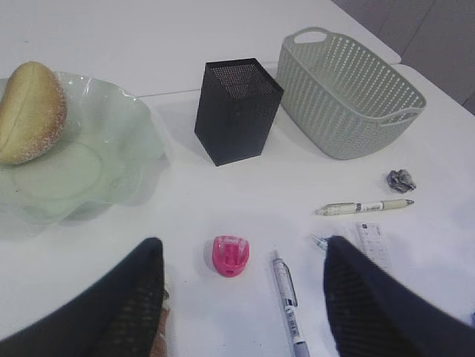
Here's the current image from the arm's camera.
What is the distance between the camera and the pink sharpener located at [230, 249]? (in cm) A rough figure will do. The pink sharpener located at [230, 249] lies at roughly 37 cm from the camera.
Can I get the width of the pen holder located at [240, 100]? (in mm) To fit around the pen holder located at [240, 100], the fingers should spread 95 mm.
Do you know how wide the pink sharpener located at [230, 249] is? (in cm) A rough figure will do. The physical width of the pink sharpener located at [230, 249] comes out to 4 cm.
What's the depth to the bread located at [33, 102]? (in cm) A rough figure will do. Seen from the camera, the bread located at [33, 102] lies at a depth of 38 cm.
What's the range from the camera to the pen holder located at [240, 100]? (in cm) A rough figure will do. The range from the camera to the pen holder located at [240, 100] is 40 cm.
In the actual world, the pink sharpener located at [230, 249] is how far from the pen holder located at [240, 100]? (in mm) Straight-line distance, the pink sharpener located at [230, 249] to the pen holder located at [240, 100]: 160 mm.
